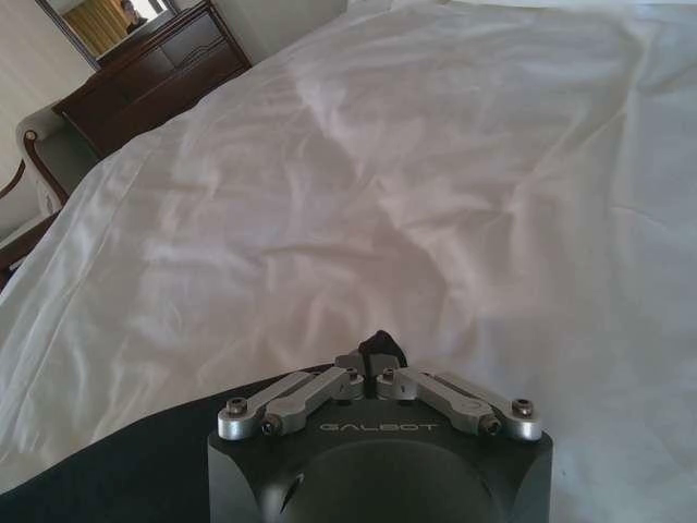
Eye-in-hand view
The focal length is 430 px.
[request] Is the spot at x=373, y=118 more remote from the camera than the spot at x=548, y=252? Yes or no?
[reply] Yes
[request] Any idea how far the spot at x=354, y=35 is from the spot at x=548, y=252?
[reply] 0.750 meters
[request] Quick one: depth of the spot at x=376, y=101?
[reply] 0.519 meters
